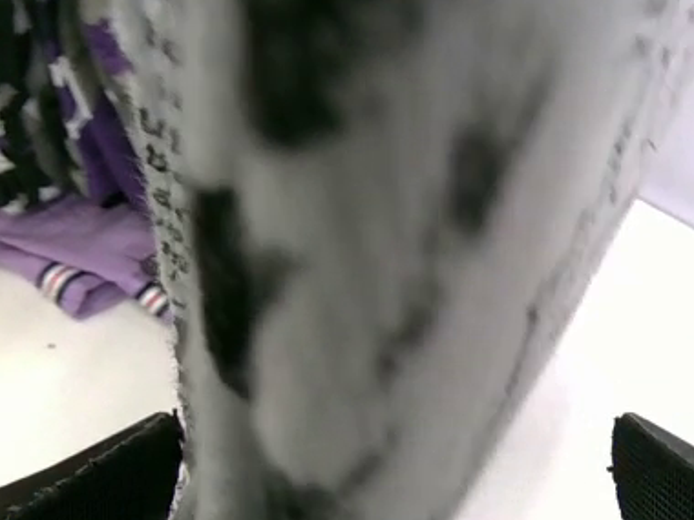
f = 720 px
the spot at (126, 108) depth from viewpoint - 39.4 centimetres
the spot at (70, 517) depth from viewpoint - 10.1 centimetres
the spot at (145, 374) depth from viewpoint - 40.1 centimetres
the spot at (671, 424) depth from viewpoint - 43.6 centimetres
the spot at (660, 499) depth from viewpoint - 11.4 centimetres
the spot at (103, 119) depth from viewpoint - 39.4 centimetres
